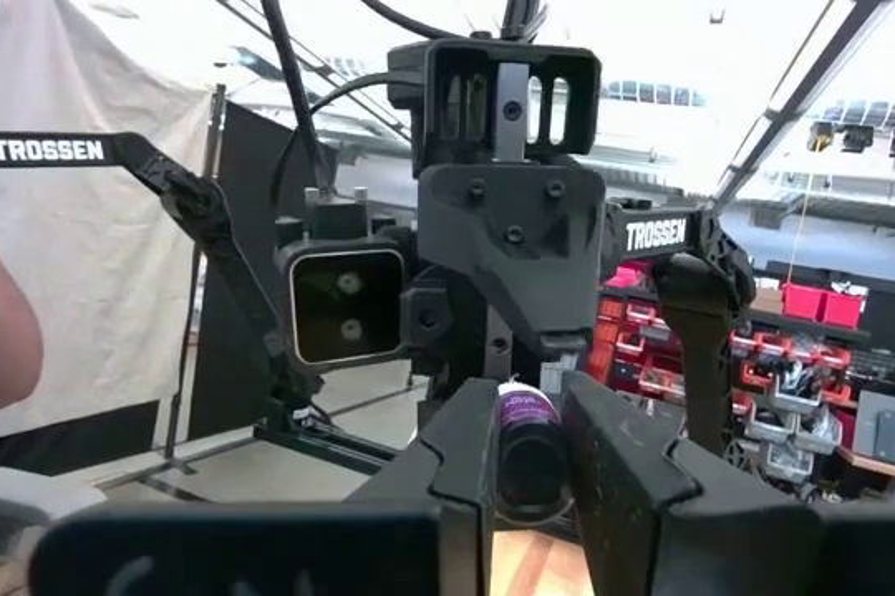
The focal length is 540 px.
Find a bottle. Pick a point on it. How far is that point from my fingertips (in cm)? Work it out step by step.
Where the fingertips would meet: at (528, 391), depth ≈ 10.9 cm
Bottle: at (534, 497), depth ≈ 9.4 cm
Ahead = object depth − fingertip depth = 9.4 − 10.9 = -1.5 cm
Right of the fingertips ≈ 0.0 cm
Down from the fingertips ≈ 1.6 cm
Distance = √(ahead² + right² + down²) = √((-1.5)² + 0.0² + 1.6²) = 2.2 cm
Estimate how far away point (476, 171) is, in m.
0.161
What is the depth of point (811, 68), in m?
2.463
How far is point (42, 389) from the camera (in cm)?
185.6
